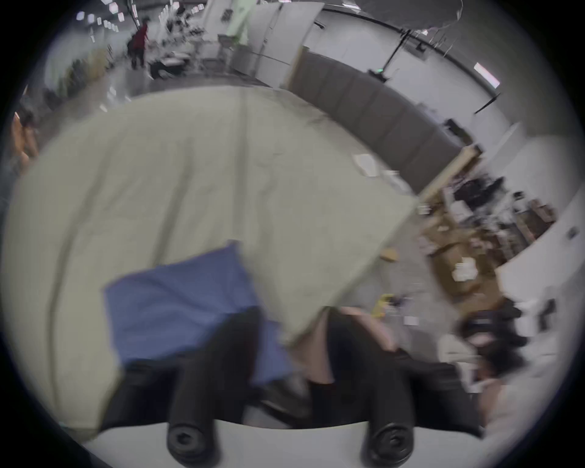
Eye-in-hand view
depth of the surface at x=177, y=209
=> The surface at x=177, y=209 has a depth from the camera of 27.9 centimeters.
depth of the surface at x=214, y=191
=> The surface at x=214, y=191 has a depth from the camera of 33.1 centimeters.
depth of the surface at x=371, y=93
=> The surface at x=371, y=93 has a depth from the camera of 61.7 centimeters.
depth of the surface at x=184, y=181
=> The surface at x=184, y=181 has a depth from the camera of 31.6 centimeters.
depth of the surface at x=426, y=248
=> The surface at x=426, y=248 has a depth from the camera of 134.4 centimeters.
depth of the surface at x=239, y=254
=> The surface at x=239, y=254 has a depth from the camera of 28.0 centimeters.
